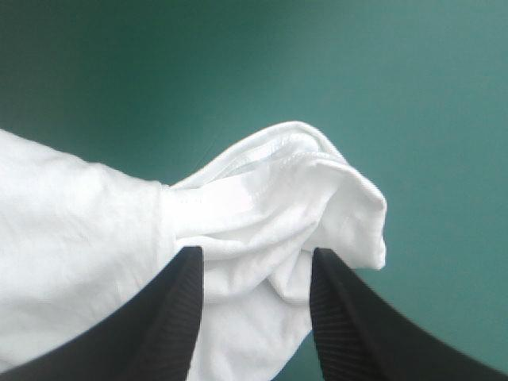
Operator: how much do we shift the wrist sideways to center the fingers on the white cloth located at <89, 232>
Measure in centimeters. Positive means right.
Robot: -9.0
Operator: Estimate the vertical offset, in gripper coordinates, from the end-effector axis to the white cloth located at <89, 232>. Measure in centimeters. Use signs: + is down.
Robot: 3.2
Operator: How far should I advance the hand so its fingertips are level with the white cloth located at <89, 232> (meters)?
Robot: 0.084
